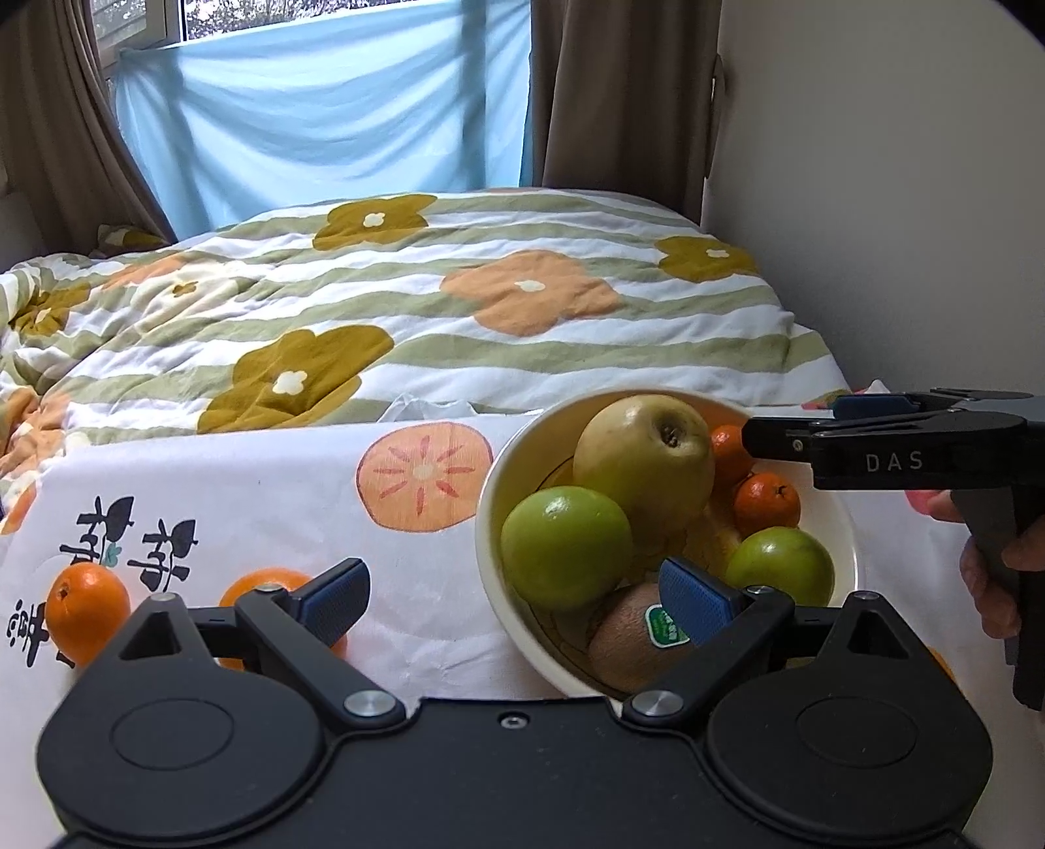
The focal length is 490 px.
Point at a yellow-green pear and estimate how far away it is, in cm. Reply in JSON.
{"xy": [644, 458], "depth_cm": 21.0}
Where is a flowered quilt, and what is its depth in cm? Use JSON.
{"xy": [458, 307], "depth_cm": 73.2}
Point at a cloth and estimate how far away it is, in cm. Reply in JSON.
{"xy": [262, 497], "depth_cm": 26.6}
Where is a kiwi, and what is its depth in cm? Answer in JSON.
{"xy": [627, 644], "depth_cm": 17.3}
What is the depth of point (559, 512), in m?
0.196
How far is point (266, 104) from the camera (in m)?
1.021
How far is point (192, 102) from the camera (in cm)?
92.9
